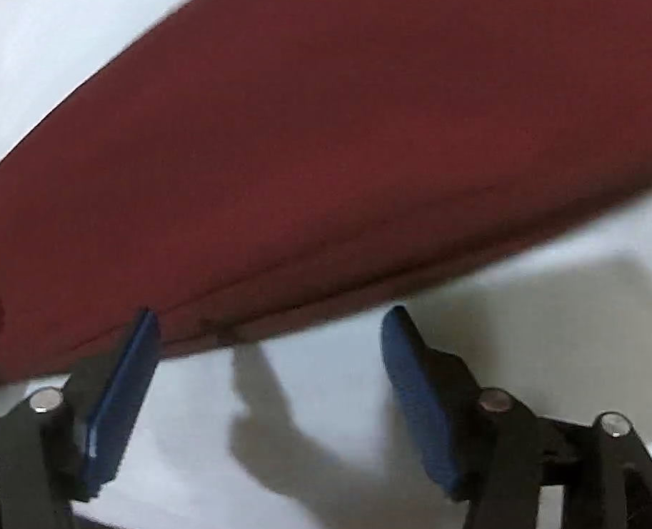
Prompt: Distance of the surface at <555, 315> from the lens (mm)? Reply in plain English.
Response: 118 millimetres from the camera.

Prompt: Along the viewing direction, how far away is the surface at <10, 424> (mm)? Reply in plain English.
Response: Looks like 64 millimetres.

Prompt: At what distance from the camera does the surface at <586, 6> appear (mm)? Reply in plain English.
Response: Close to 100 millimetres.

